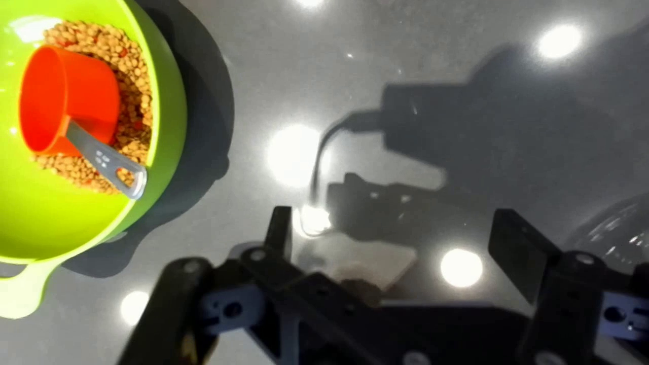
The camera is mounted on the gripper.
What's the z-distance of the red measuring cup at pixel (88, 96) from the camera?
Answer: 9.2 inches
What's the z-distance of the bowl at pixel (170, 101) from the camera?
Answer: 8.2 inches
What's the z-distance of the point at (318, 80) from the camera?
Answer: 10.8 inches
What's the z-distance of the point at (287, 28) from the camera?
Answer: 10.8 inches
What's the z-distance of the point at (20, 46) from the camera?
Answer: 10.6 inches
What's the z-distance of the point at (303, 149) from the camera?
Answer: 11.0 inches
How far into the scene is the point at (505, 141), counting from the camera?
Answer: 10.4 inches
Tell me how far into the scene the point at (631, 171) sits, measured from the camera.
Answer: 10.1 inches
